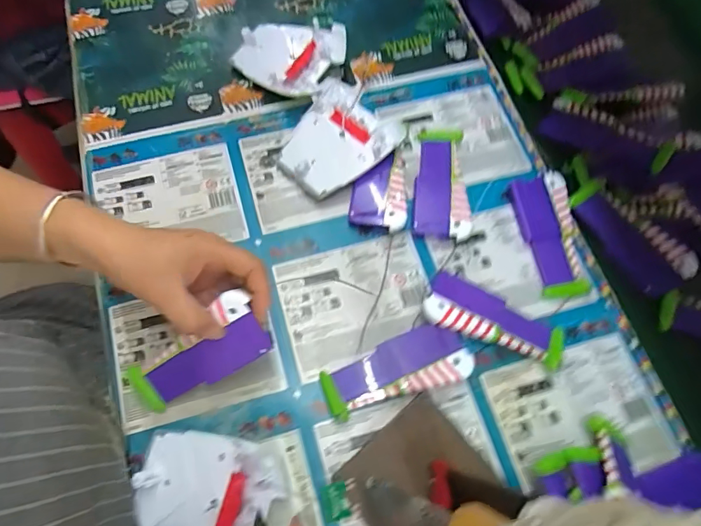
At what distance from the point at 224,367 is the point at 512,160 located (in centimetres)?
34.5

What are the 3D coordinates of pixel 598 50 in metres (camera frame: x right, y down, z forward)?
(0.269, -0.231, 0.506)

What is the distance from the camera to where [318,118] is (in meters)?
0.441

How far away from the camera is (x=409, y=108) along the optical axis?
18.77 inches

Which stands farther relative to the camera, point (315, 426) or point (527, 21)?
point (527, 21)

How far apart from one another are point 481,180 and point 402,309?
0.159m

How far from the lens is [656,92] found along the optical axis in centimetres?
48.6

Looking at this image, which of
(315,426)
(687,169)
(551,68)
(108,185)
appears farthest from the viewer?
(551,68)

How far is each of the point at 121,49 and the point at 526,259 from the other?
476 millimetres

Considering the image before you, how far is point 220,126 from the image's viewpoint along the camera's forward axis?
447 millimetres

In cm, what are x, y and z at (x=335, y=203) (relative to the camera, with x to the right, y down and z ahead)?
(-1.6, -5.7, 42.5)

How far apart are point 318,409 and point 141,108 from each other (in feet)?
1.150

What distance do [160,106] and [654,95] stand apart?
51.6 cm

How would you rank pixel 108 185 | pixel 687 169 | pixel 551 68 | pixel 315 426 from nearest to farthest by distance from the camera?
1. pixel 315 426
2. pixel 108 185
3. pixel 687 169
4. pixel 551 68

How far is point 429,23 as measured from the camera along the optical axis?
20.51 inches

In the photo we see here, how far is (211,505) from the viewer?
313mm

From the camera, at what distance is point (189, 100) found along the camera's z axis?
45.2cm

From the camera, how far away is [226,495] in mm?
314

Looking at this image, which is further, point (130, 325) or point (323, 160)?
point (323, 160)

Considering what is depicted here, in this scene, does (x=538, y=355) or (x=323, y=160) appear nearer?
(x=538, y=355)

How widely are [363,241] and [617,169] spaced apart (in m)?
0.270

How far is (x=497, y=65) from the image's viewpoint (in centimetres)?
50.8

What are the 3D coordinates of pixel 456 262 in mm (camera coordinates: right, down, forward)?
(97, -1, 420)
